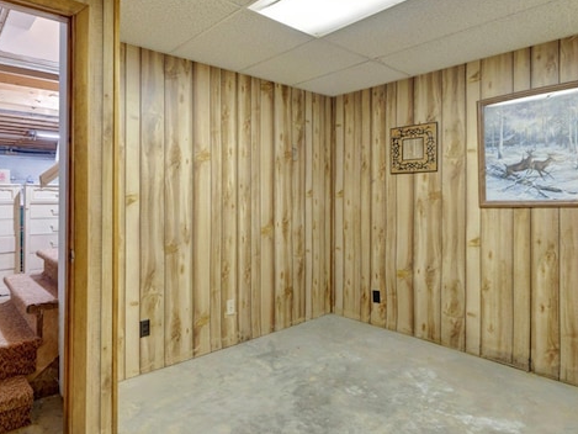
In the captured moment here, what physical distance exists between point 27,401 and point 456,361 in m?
2.83

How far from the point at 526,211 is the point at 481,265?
52 centimetres

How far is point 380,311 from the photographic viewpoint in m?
3.67

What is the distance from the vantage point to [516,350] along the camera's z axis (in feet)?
9.49

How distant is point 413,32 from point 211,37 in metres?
1.29

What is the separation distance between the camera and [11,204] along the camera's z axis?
4354 millimetres

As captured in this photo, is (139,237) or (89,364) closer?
(89,364)

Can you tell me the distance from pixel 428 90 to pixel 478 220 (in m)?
1.15

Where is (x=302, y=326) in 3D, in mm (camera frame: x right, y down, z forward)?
(111, 1040, 3621)

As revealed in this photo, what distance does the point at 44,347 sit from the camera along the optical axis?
2109 millimetres

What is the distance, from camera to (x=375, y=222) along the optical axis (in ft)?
12.0

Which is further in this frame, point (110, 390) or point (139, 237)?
point (139, 237)

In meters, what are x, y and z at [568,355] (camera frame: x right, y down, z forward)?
(1.82, 0.90, 2.68)

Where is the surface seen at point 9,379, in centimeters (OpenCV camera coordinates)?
(-158, 92, 197)

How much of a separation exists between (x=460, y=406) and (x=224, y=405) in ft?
4.51

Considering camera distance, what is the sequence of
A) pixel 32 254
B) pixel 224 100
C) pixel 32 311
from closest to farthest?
pixel 32 311
pixel 224 100
pixel 32 254

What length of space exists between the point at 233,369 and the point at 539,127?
272 centimetres

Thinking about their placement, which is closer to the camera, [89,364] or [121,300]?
[89,364]

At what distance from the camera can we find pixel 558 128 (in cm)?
265

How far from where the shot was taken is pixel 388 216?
11.7 feet

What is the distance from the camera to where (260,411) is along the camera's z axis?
2143 mm

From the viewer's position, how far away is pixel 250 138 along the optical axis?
3.19 meters

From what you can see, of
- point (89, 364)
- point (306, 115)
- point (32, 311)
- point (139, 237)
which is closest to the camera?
point (89, 364)
